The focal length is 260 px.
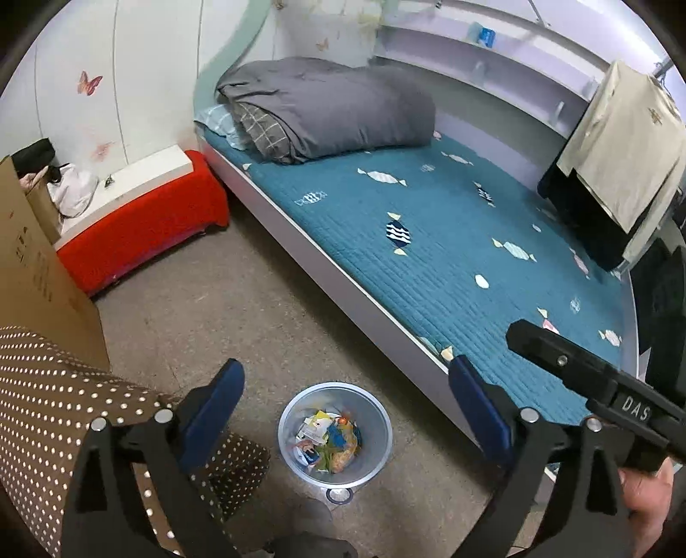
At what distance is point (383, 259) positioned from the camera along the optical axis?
59.4 centimetres

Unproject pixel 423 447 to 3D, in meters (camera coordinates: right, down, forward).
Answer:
(0.257, 0.525, 0.720)

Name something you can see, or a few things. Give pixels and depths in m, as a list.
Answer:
- teal quilt [428, 258]: 0.616 m
- folded grey duvet [335, 111]: 0.739 m
- translucent blue trash bin [377, 446]: 0.556 m
- red-covered bench [145, 231]: 0.826 m

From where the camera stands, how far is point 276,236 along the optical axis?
791 mm

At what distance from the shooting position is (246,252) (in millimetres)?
1104

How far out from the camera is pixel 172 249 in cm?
104.7

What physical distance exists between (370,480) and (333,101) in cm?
122.2

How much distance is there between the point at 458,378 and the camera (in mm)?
99

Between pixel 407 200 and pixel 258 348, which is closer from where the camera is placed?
pixel 407 200

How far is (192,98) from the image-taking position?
83.5 centimetres

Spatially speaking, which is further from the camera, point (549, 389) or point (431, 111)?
point (431, 111)

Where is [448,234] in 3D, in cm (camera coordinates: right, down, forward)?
(29.2, -14.9, 69.3)

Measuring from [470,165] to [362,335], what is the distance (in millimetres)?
957

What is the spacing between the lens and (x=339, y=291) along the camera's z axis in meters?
0.640

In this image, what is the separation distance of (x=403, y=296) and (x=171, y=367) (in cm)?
80.1

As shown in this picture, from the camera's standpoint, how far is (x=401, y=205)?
0.745m

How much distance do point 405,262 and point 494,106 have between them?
3.858ft
